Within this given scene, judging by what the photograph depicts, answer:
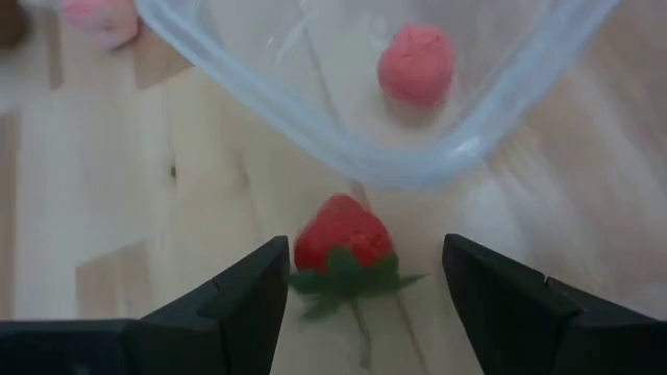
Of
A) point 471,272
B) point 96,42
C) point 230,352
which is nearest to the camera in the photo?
point 230,352

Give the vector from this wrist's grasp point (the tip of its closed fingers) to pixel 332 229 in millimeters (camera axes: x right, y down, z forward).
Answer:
(-11, -5, 4)

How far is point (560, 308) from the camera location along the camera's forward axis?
60 mm

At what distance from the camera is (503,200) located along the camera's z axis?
0.114 metres

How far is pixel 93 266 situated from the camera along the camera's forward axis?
0.483 ft

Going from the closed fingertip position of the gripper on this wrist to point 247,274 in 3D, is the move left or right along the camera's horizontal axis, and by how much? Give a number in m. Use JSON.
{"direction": "left", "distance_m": 0.030}

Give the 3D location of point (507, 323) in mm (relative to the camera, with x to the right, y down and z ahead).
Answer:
(37, 29, 73)

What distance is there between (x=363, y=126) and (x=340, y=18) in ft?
0.175

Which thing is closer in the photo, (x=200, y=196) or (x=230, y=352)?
(x=230, y=352)

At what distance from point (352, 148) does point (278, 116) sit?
0.068 ft

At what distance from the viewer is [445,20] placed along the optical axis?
0.445ft

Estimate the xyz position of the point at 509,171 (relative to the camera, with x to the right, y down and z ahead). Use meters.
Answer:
(0.060, -0.006, 0.116)

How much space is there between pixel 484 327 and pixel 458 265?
18mm

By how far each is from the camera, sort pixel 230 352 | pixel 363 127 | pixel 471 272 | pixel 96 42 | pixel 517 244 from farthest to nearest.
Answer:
pixel 96 42
pixel 363 127
pixel 517 244
pixel 471 272
pixel 230 352

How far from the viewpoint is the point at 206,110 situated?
6.03 inches

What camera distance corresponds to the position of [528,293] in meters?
0.067

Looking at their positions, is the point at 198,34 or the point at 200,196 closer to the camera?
the point at 198,34

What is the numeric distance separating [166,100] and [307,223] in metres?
0.095

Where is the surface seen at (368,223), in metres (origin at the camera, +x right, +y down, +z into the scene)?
(0.011, 0.011, 0.116)

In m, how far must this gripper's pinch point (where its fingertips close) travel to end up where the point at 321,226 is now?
0.018

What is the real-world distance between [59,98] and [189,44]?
135 mm

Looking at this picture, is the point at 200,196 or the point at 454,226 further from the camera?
the point at 200,196

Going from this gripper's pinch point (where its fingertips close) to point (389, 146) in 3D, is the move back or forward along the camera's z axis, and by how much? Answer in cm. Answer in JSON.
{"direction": "forward", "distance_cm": 1.9}

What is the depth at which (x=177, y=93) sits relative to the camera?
0.525 ft

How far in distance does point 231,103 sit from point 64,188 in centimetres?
9.4

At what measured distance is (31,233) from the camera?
160 mm

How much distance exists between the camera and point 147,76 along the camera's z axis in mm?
167
